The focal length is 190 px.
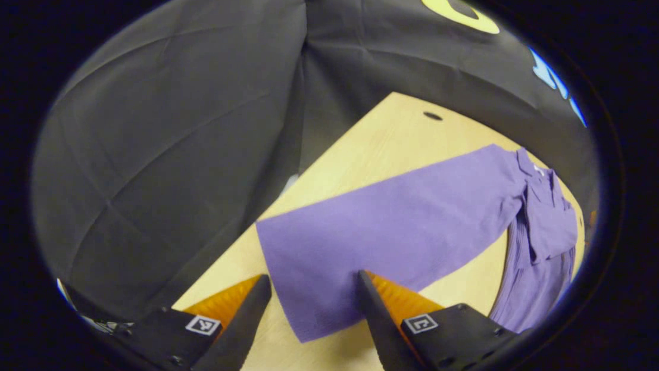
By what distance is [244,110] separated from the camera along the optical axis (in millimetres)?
560

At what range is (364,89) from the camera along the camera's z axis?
27.04 inches

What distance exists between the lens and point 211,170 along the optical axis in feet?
1.727

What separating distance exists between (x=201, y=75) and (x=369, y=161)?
0.537 metres

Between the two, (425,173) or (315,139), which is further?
(315,139)

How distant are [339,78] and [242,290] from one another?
87.1cm

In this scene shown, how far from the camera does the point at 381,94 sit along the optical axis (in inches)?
26.08

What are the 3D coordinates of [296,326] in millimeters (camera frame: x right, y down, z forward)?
(-23, 122, 106)

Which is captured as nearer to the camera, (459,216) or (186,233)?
(459,216)

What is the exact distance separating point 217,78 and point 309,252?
0.601m

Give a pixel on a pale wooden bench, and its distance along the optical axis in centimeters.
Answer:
[373,149], 28.9 centimeters

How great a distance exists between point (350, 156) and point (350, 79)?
0.625 metres

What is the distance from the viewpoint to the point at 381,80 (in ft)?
2.028

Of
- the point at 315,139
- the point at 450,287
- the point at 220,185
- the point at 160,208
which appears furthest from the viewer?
the point at 315,139

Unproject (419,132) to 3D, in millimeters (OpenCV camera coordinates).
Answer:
(191, -128, 355)

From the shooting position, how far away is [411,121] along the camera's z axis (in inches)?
15.55

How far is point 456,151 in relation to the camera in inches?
12.35

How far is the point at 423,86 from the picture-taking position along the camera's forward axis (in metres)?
0.536
